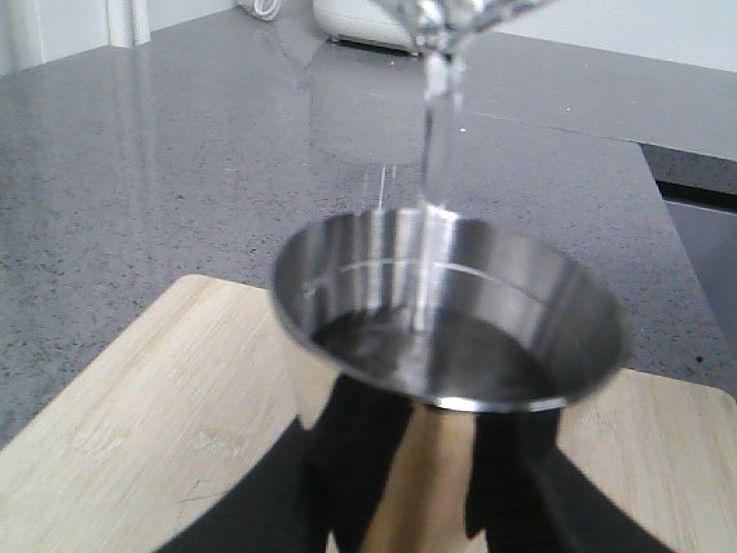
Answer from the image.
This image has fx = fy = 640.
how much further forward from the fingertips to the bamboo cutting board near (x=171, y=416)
112 millimeters
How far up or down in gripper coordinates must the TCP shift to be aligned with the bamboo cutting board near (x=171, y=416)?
68 millimeters down
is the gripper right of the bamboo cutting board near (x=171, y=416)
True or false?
True
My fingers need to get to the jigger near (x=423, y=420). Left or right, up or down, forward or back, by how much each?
1 millimeter right / 33 millimeters up / 41 millimeters back
